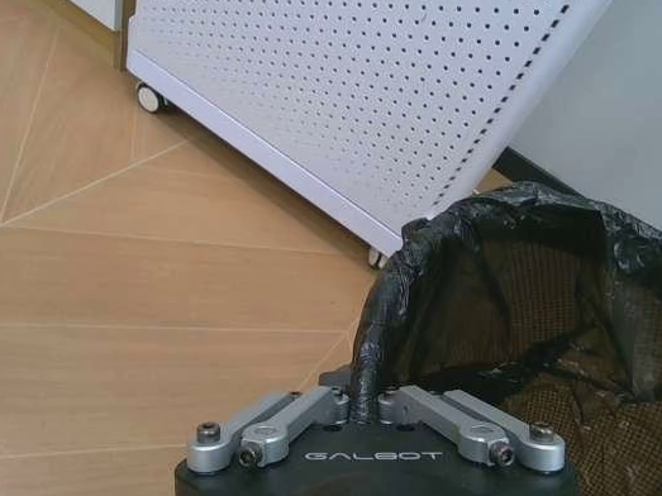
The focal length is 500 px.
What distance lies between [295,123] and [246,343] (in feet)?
0.993

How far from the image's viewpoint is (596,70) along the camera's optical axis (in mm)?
933

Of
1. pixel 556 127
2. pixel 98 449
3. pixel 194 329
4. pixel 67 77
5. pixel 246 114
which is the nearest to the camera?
pixel 98 449

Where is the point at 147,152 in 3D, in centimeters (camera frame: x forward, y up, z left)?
(77.6, 14.7, 28.5)

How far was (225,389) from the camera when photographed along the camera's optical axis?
559mm

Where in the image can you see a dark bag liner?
(558, 323)

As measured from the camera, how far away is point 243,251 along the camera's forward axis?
27.88 inches

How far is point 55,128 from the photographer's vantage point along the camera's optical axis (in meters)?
0.743

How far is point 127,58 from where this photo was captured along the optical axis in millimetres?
798

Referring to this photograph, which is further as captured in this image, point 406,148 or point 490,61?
point 406,148

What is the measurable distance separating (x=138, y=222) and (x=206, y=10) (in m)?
0.297

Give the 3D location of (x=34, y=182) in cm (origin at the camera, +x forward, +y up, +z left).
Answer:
(66.2, 8.6, 39.4)

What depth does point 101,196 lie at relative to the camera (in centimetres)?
68.5

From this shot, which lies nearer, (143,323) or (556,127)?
(143,323)

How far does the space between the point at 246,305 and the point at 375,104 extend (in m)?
0.300

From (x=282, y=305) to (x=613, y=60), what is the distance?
2.474ft

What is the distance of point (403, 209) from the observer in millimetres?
664

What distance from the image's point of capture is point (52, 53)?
2.814ft

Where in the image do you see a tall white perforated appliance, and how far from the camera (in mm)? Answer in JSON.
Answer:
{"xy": [368, 70], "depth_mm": 592}
